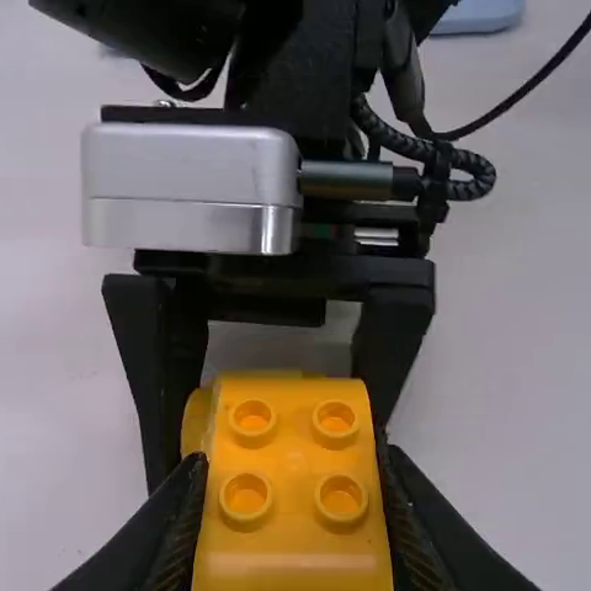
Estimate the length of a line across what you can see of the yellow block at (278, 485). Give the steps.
Physical size ~ 3.0 cm
Endpoints: (207, 491), (378, 478)
Size in pixels = sqrt((378 - 207)**2 + (491 - 478)**2) = 171 px
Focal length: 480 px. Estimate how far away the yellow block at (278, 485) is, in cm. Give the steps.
Depth = focal length * physical size / size in pixels = 480 * 3.0 / 171 = 8.4 cm
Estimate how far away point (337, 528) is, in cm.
7.7
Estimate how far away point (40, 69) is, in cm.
44.5
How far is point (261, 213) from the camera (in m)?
0.090
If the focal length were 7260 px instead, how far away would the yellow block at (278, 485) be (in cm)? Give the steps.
Depth = focal length * physical size / size in pixels = 7260 * 3.0 / 171 = 127.4 cm
